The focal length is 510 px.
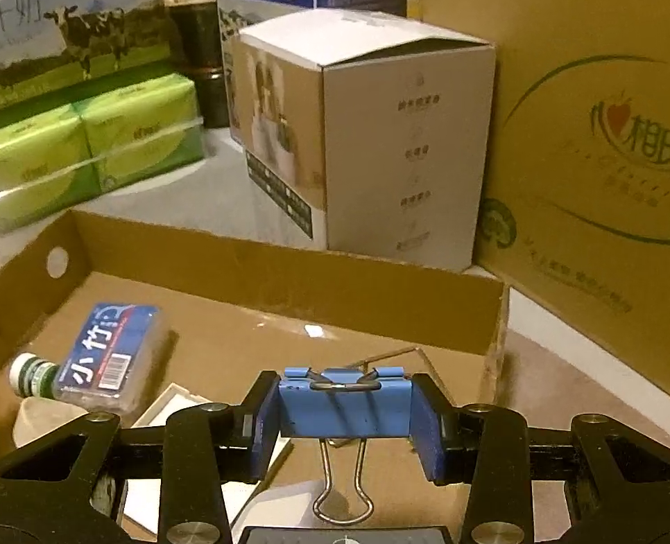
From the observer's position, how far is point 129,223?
36.1cm

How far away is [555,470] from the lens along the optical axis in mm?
87

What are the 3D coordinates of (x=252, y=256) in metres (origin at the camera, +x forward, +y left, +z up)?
(0.339, 0.054, 0.010)

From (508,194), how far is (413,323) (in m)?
0.117

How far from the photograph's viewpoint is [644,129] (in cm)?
24.2

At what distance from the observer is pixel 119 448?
0.277 feet

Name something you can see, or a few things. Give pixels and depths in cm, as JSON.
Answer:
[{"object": "stiff blue binder clip", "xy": [346, 405], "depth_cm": 12.6}]

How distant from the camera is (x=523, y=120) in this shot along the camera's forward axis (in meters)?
0.314

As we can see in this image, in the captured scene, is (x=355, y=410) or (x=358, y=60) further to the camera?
(x=358, y=60)

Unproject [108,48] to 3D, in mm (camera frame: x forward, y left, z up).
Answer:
(498, 252, 246)

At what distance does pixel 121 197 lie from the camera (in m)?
0.521

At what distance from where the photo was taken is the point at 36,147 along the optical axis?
0.452 meters

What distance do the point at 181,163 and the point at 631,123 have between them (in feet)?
1.524

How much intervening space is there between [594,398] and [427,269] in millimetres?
139

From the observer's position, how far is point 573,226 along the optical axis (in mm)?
313

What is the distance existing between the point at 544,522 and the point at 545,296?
0.183m

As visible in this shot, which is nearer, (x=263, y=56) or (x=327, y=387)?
(x=327, y=387)

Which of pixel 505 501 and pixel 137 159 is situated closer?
pixel 505 501
